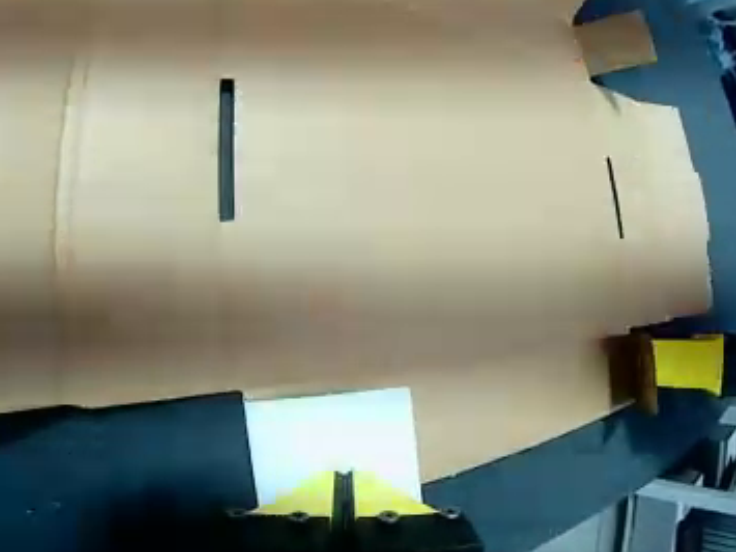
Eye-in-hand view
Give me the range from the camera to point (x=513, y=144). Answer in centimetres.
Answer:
16.7 cm
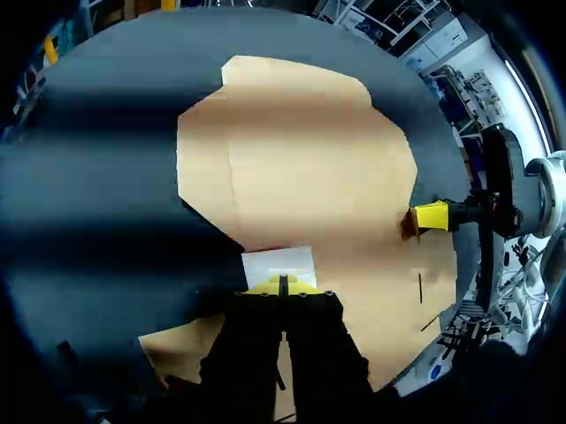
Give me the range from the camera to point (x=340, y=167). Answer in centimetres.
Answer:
15.5 cm
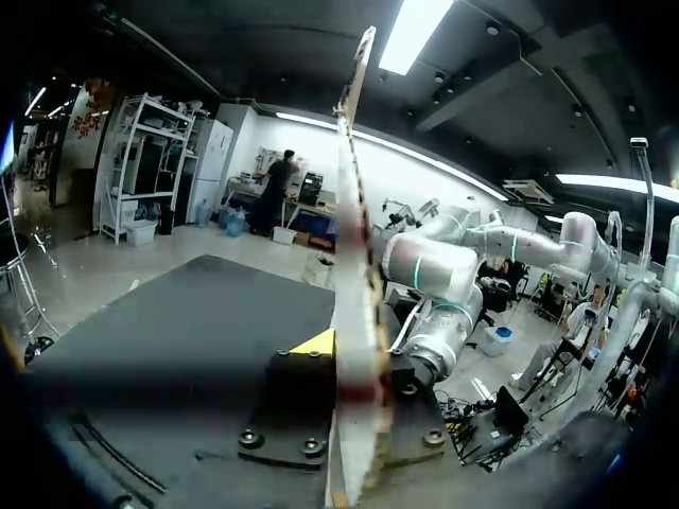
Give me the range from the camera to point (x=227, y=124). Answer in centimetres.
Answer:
377.8 cm
